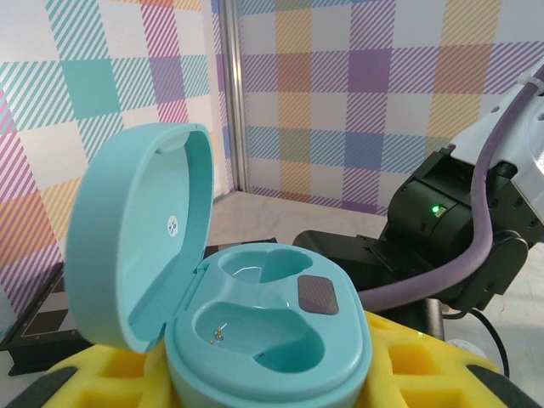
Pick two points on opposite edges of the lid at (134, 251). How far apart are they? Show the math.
Actual size ≈ 4.0 cm
Opposite edges: (117, 347), (158, 123)
Apparent size = √((158 − 117)² + (347 − 123)²) = 228 px
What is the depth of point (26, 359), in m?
0.389
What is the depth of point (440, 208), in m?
0.214
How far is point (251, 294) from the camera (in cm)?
7.4
